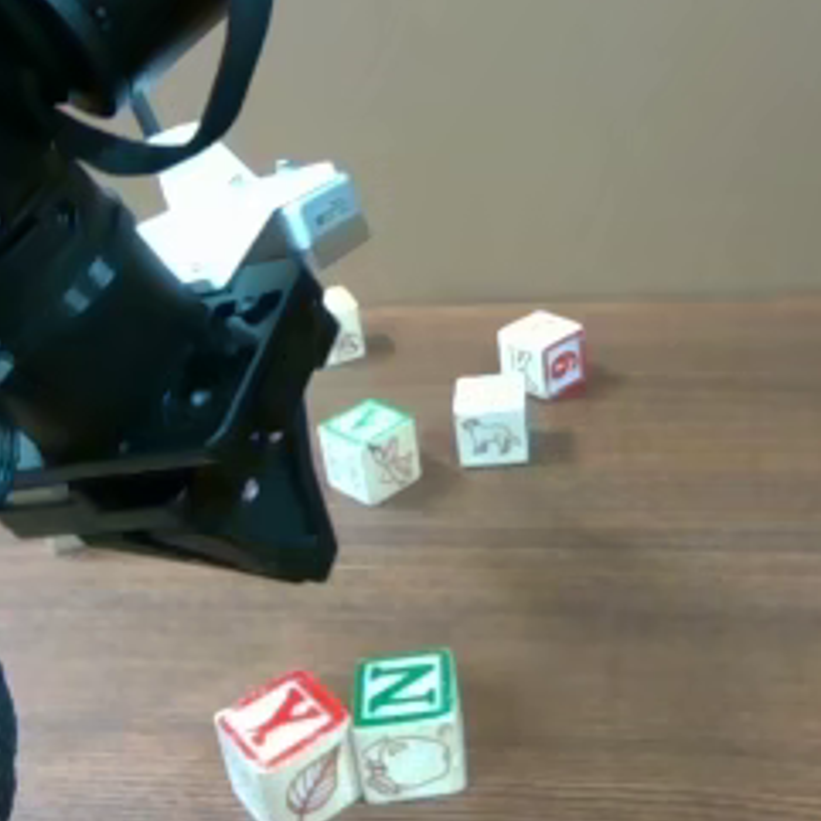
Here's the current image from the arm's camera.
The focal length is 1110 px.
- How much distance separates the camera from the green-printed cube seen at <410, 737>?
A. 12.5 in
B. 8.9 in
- A
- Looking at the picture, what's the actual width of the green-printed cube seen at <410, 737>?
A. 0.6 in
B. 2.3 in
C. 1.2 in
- C
